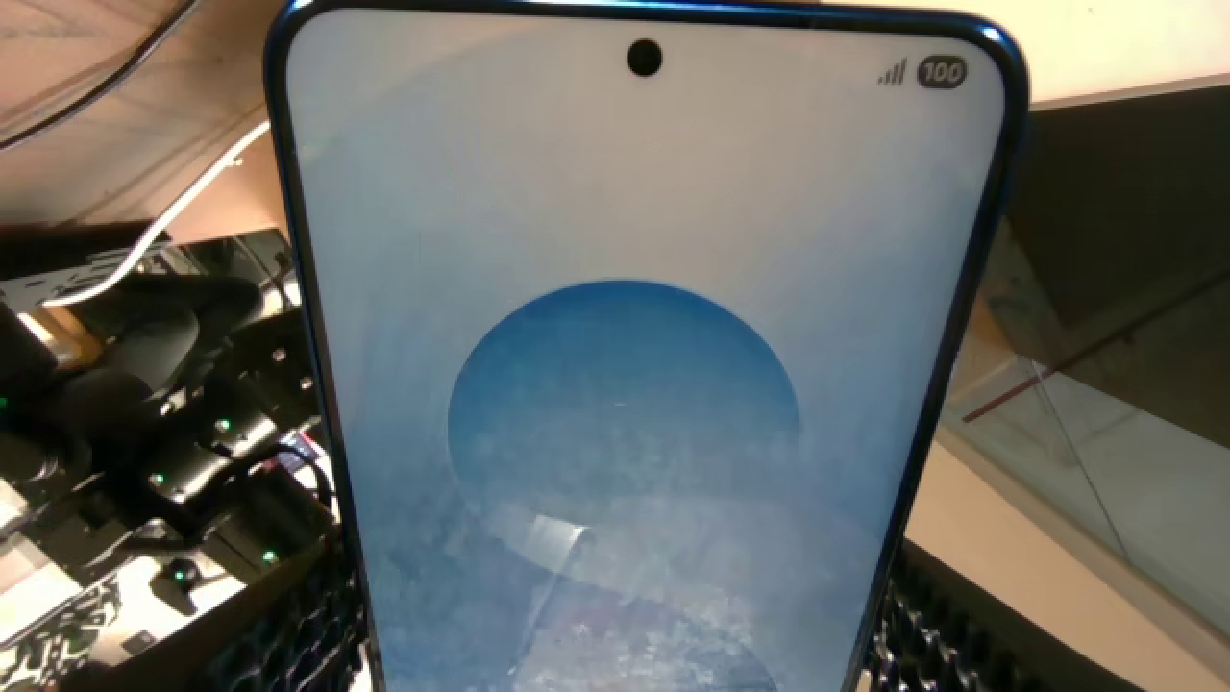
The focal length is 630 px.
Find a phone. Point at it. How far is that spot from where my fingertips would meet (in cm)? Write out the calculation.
Where the fingertips would meet: at (614, 567), depth ≈ 9.5 cm
Phone: at (642, 202), depth ≈ 6.8 cm
Ahead = object depth - fingertip depth = 6.8 - 9.5 = -2.7 cm
Right of the fingertips ≈ 0.3 cm
Down from the fingertips ≈ -4.9 cm
Total distance = √(ahead² + right² + down²) = √((-2.7)² + 0.3² + (-4.9)²) = 5.6 cm
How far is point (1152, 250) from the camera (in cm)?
67.1
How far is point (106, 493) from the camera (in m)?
0.374
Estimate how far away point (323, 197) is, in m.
0.069
